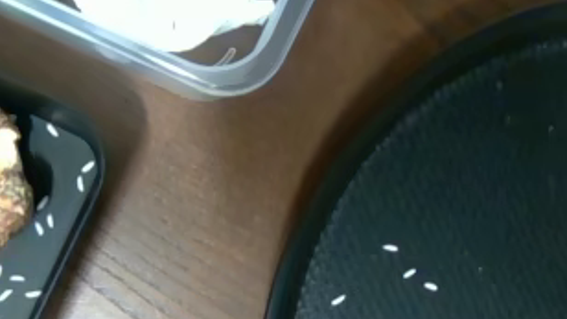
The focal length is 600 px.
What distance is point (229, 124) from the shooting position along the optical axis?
0.276 meters

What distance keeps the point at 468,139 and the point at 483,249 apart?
0.174 feet

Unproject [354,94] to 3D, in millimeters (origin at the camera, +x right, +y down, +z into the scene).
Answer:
(33, -30, 285)

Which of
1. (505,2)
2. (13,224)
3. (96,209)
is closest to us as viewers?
(13,224)

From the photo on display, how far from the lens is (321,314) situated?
270 millimetres

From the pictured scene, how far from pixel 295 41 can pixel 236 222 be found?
0.088 m

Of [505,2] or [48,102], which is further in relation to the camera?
[505,2]

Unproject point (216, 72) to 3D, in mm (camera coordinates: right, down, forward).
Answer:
(-30, -39, 273)

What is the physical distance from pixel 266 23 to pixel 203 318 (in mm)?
136

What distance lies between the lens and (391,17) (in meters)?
0.290

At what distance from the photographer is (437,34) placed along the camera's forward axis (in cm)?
29.3

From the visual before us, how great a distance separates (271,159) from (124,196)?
0.069m

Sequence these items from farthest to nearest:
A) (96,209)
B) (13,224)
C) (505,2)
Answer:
(505,2) → (96,209) → (13,224)

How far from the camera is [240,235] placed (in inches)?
10.73

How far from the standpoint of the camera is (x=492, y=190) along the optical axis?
11.26 inches

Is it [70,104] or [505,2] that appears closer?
[70,104]

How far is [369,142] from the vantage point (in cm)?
27.7

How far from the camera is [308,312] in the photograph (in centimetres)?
27.0

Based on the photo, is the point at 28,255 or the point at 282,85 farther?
the point at 282,85

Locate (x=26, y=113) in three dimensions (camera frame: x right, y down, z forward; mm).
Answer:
(-112, -20, 261)

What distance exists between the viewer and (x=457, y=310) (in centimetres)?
27.9

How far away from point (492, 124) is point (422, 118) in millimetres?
35

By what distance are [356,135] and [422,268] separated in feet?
0.229
